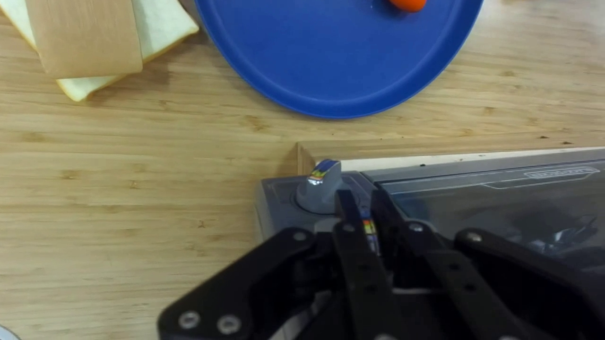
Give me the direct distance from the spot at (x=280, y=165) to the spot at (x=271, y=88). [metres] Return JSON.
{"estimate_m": 0.072}
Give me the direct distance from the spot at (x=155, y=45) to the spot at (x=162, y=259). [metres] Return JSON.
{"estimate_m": 0.192}
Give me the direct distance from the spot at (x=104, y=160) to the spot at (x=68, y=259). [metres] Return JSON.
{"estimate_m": 0.100}
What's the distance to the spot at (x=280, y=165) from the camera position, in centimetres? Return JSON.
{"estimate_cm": 32.1}
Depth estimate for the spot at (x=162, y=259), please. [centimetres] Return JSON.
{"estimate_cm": 32.8}
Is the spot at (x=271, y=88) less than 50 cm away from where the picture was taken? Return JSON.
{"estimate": true}
